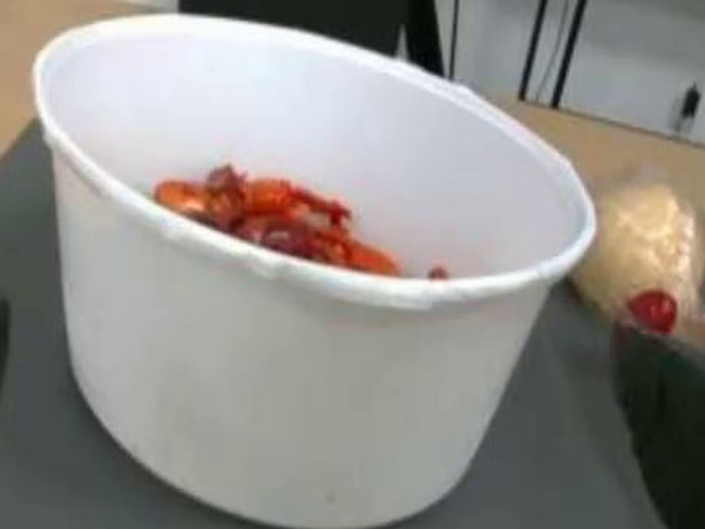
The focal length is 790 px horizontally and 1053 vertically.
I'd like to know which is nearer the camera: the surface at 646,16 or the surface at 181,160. The surface at 181,160.
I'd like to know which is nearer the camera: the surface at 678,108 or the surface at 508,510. The surface at 508,510.
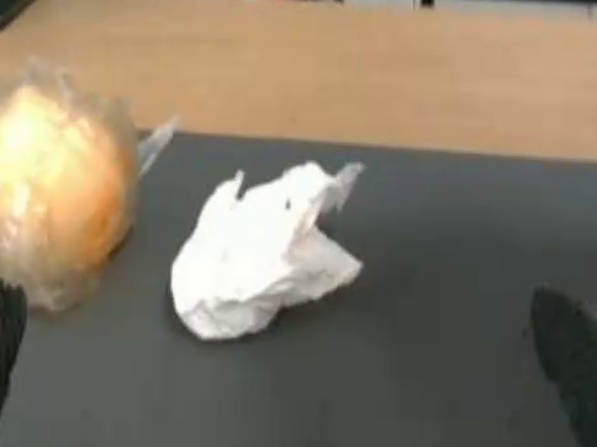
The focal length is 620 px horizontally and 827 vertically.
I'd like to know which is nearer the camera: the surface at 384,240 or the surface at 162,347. The surface at 162,347.
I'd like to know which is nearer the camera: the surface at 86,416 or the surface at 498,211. The surface at 86,416.
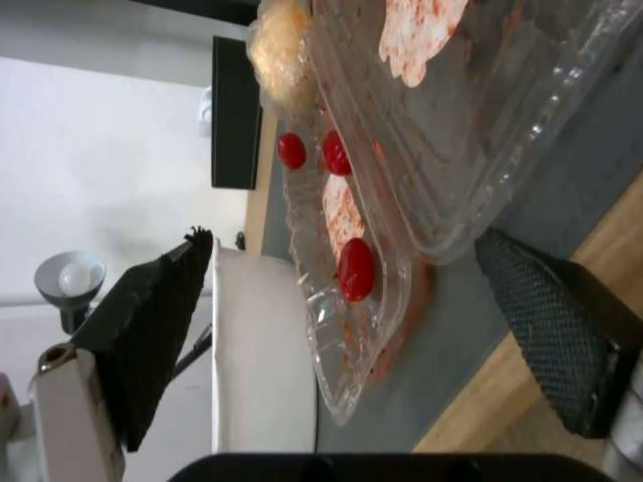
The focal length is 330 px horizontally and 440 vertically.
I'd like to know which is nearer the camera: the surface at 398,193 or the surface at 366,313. The surface at 398,193.
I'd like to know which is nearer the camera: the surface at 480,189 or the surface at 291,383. The surface at 480,189.
